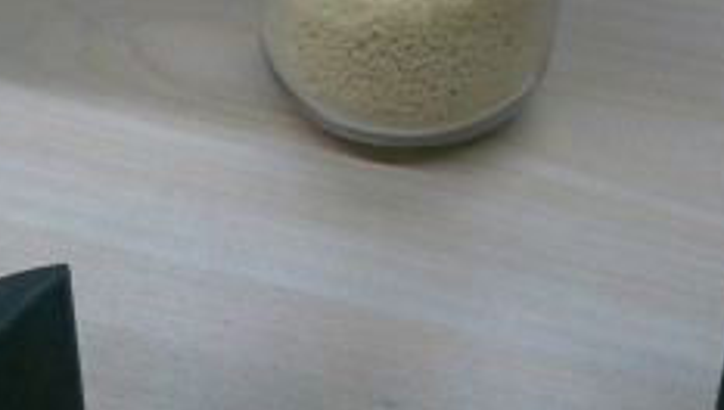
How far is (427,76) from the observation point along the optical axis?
7.65 inches

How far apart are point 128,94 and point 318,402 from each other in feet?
0.43

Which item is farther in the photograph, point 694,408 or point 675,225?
point 675,225

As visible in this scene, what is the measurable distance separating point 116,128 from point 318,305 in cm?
9.7

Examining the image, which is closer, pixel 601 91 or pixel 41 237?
pixel 41 237

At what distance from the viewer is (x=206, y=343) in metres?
0.17

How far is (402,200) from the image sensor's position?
20.6 centimetres

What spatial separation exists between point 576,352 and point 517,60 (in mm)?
85

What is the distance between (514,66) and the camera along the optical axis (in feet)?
0.66

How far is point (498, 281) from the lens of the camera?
0.19 meters

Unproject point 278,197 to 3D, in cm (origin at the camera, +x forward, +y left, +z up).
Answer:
(20.5, 2.6, 0.2)

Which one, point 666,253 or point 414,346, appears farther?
point 666,253

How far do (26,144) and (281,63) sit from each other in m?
0.09

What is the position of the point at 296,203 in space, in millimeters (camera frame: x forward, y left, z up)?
(204, 20, 0)

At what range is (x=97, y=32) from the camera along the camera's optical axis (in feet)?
0.84

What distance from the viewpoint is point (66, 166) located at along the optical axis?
210 millimetres

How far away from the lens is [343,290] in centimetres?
18.3

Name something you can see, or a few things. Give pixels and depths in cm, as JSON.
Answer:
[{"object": "grain jar", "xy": [408, 4], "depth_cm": 18.3}]
